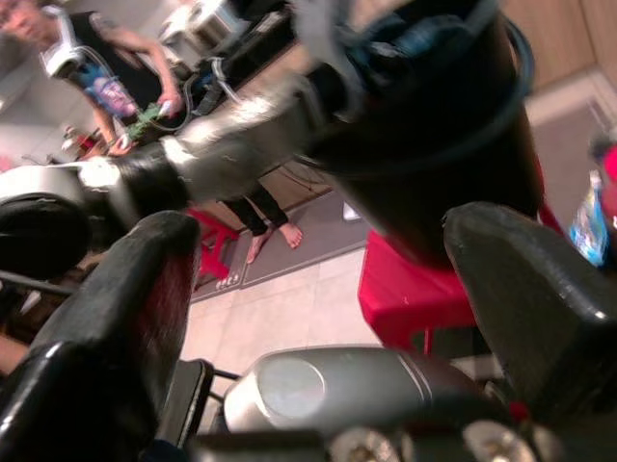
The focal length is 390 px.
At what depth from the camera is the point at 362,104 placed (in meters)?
0.321

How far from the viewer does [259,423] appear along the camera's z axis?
300 mm

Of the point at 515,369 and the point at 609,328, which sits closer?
the point at 609,328

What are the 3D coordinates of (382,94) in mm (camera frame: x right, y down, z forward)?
(61, -108, 319)

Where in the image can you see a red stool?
[415,289]

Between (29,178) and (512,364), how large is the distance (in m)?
0.292

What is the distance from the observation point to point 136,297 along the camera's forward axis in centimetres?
6.3

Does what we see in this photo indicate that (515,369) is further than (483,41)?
No

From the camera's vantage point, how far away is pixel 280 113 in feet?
0.982

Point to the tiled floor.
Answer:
(279,309)

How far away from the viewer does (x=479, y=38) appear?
312 millimetres

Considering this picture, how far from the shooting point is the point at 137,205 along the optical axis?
283 millimetres

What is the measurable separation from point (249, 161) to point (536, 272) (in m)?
0.263

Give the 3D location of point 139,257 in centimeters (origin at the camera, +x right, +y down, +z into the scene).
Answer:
(-3.0, 0.6, 6.9)

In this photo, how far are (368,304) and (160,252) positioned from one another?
60.5cm

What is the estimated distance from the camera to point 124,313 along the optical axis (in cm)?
6.0

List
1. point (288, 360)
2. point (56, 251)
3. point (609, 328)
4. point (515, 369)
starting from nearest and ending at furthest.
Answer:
point (609, 328)
point (515, 369)
point (56, 251)
point (288, 360)

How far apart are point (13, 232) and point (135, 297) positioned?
0.786 ft

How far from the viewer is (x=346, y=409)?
0.311 meters
